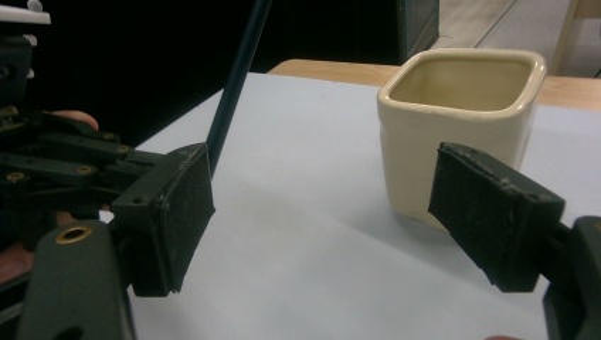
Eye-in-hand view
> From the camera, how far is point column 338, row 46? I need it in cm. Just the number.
138.5
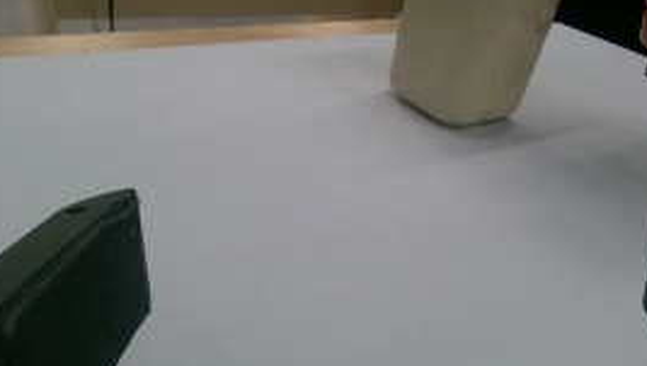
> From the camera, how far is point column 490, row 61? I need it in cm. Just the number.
33.6
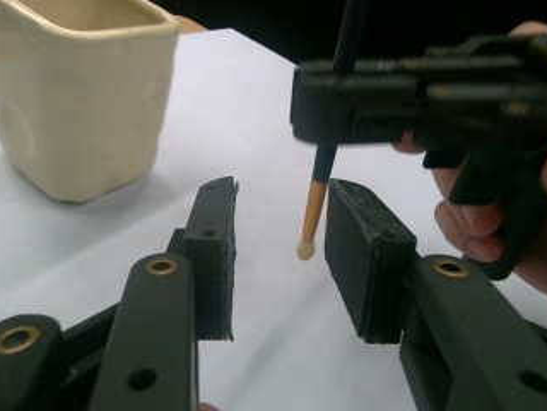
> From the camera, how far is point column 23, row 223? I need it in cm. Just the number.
20.1
